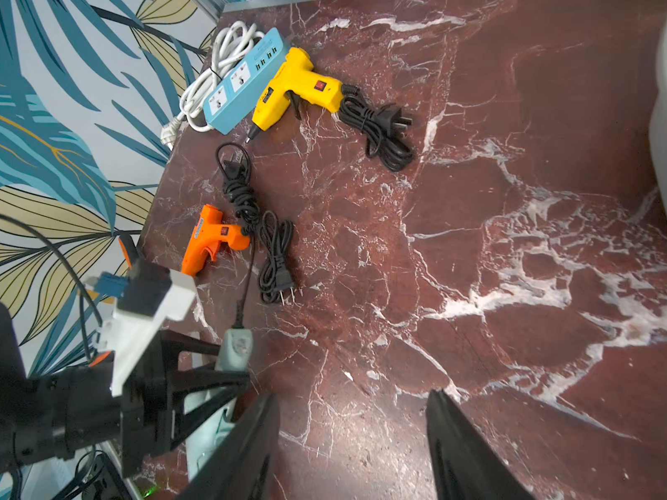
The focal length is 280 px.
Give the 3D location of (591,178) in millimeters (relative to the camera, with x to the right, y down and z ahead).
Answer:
(203, -53, 207)

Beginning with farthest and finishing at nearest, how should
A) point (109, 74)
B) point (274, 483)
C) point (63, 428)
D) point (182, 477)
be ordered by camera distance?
point (109, 74) → point (182, 477) → point (274, 483) → point (63, 428)

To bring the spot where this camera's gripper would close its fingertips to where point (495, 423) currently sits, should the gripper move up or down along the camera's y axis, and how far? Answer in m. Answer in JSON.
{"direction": "down", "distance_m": 0.079}

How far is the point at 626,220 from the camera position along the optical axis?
0.632 ft

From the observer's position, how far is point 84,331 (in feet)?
1.91

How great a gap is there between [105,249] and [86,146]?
0.594 ft

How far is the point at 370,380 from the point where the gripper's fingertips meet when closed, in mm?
194

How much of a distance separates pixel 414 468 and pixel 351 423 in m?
0.07

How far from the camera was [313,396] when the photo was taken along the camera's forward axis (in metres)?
0.30

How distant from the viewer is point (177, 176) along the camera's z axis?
510 millimetres

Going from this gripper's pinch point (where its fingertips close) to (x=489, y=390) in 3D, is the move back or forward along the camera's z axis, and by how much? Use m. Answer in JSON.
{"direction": "forward", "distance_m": 0.126}

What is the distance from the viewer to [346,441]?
0.28 metres

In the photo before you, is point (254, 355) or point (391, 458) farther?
point (254, 355)

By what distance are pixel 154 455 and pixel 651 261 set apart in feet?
1.31

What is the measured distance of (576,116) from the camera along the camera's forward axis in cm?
21.9

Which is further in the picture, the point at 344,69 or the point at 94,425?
the point at 344,69

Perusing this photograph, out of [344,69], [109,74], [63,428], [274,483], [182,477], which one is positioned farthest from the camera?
[109,74]

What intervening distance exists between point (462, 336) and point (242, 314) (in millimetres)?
262

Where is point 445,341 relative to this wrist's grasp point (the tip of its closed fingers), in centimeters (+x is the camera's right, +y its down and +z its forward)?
(9.3, 2.6, 14.9)

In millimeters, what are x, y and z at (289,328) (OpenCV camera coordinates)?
(-50, 86, 333)

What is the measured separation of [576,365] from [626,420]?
3.8cm

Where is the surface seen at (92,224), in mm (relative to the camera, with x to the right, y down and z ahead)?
(-443, -44, 547)

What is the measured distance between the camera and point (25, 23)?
41.7 cm

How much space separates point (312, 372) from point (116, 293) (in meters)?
0.19

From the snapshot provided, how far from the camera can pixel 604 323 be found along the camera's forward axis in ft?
0.62

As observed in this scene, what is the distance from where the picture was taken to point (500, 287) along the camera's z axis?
22.8 cm

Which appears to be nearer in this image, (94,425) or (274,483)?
(94,425)
